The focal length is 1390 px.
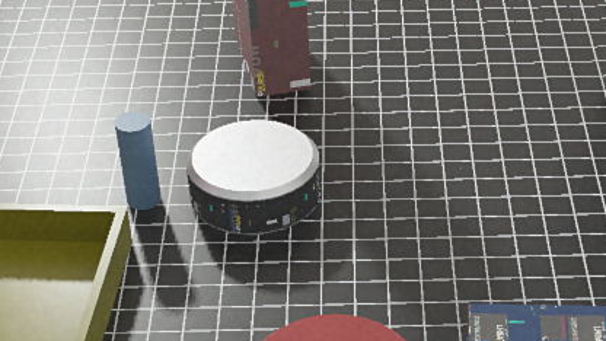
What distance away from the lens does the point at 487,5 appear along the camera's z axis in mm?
1097

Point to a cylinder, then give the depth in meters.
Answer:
(137, 159), 0.882 meters

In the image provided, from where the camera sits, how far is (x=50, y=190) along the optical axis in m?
0.927

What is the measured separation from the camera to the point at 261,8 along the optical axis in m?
0.963

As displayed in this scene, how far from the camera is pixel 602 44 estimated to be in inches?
41.06

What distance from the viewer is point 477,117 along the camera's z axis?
97.3 centimetres

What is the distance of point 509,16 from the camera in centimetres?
108.1
